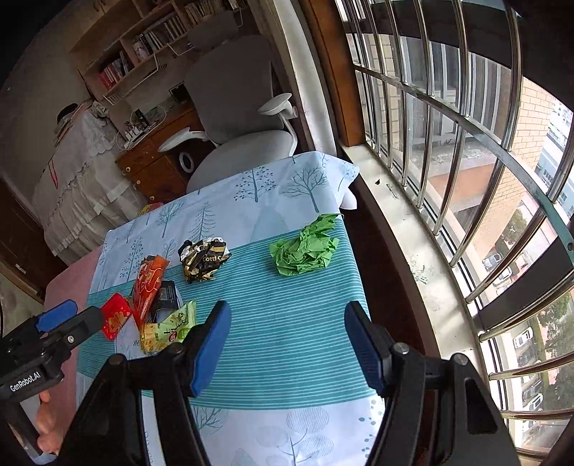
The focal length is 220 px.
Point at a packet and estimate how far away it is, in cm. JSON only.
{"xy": [202, 257], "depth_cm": 27.2}
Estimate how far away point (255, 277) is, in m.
0.29
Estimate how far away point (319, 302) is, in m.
0.24
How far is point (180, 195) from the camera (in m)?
1.37
